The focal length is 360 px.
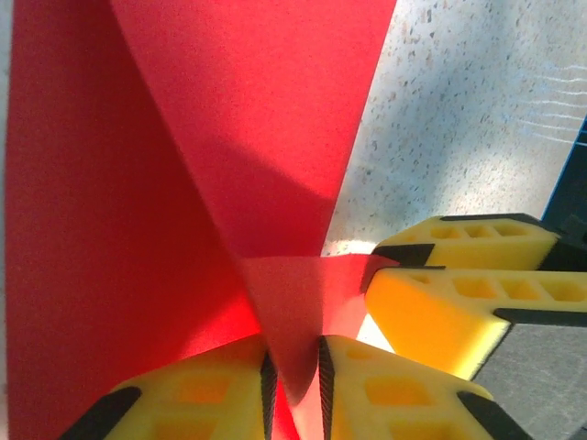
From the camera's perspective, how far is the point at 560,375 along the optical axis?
0.091 m

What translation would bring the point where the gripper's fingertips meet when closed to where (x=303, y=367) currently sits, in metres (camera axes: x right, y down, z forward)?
(0.001, 0.005, 0.002)

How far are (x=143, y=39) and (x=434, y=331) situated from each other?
10.0 cm

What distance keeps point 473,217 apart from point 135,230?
4.99 inches

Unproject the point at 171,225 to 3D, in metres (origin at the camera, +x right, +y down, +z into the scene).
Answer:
(-0.029, 0.001, 0.084)

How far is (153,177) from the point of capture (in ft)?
0.254

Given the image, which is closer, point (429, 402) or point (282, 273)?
point (429, 402)

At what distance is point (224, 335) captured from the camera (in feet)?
0.356

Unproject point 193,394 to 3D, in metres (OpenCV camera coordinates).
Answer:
(-0.019, 0.033, 0.067)

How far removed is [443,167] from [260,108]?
13.5 cm

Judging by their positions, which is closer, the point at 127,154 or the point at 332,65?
the point at 127,154

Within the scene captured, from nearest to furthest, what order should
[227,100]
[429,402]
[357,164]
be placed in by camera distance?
1. [429,402]
2. [227,100]
3. [357,164]

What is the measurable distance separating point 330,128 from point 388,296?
0.056 meters

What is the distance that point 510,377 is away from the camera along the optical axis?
0.307 feet

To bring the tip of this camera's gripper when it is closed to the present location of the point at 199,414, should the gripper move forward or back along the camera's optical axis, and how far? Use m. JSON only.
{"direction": "back", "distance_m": 0.036}

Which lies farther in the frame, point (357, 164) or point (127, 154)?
point (357, 164)

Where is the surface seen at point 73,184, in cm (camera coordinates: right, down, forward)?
(-4.1, -0.7, 6.7)

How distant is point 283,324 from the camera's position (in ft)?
0.298

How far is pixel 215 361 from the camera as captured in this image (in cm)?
7.3

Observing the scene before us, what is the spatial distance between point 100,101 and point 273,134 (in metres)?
0.044

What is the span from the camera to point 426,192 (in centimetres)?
18.7

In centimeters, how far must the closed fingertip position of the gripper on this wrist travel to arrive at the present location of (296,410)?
1.9

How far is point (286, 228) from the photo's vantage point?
11.5cm

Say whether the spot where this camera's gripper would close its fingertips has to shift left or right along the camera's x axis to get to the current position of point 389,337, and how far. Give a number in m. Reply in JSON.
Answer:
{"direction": "right", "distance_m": 0.029}

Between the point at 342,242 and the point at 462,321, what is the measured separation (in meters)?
0.060

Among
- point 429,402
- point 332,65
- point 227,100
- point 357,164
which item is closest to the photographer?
point 429,402

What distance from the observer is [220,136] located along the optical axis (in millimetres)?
86
